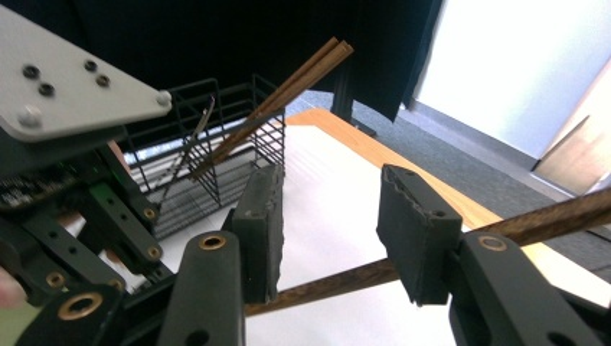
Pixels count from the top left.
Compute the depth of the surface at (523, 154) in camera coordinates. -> 1551 millimeters
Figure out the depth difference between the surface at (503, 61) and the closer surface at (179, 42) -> 402 millimeters
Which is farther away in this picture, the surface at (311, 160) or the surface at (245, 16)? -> the surface at (245, 16)
